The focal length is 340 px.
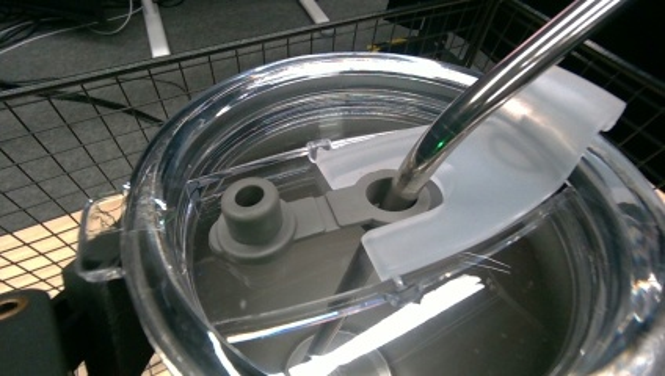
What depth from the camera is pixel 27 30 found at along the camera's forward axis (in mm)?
1446

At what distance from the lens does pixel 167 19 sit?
5.111ft

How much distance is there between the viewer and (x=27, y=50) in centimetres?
137.2

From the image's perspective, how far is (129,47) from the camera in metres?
1.430

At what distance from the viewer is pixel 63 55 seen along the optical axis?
4.501 feet

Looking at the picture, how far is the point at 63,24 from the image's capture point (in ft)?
4.874

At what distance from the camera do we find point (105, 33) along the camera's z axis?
148.0 centimetres
